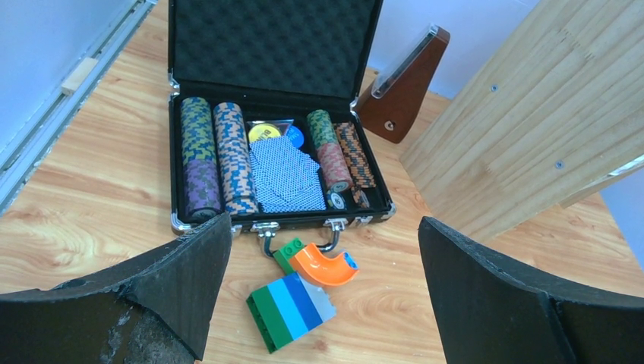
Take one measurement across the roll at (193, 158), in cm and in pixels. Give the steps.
Real span ~ 3.8 cm
Opposite edges: (182, 159), (215, 157)
Apparent span = sqrt((215 - 182)**2 + (159 - 157)**2) = 33 px
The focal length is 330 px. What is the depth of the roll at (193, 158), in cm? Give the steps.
Distance from the camera = focal length * real span / apparent span = 330 * 3.8 / 33 = 38.0 cm
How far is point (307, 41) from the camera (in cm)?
49.0
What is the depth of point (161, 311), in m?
0.084
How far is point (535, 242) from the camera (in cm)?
63.0
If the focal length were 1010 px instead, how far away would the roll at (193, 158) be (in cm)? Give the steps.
Distance from the camera = focal length * real span / apparent span = 1010 * 3.8 / 33 = 116.3 cm
